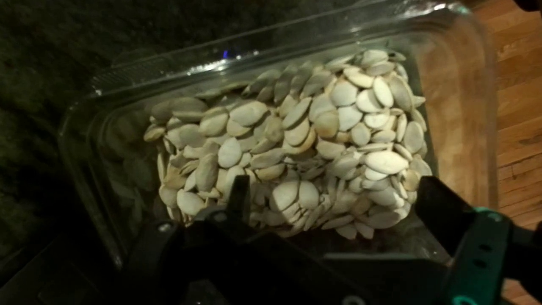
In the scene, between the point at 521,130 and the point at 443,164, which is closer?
the point at 443,164

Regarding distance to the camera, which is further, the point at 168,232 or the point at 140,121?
the point at 140,121

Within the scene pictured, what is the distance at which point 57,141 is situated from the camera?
20.2 cm

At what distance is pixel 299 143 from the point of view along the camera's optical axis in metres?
0.158

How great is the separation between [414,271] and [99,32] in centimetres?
19.8

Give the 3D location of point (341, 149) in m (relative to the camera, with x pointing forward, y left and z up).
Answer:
(0.163, -0.036, 0.002)

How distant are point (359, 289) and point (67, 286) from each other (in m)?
0.188

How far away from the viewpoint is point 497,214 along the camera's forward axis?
4.52 inches

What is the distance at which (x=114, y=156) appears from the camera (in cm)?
15.7

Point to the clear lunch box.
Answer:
(211,67)

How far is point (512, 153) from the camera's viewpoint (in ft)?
3.720

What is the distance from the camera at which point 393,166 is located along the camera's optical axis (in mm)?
168

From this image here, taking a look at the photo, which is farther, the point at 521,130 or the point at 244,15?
the point at 521,130

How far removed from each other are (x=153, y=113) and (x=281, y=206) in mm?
85

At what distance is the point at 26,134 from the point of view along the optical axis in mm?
199

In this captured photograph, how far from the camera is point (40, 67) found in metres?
0.186

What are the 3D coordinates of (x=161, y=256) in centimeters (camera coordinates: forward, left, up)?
(9.3, 3.3, -3.1)

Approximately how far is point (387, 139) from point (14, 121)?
226 millimetres
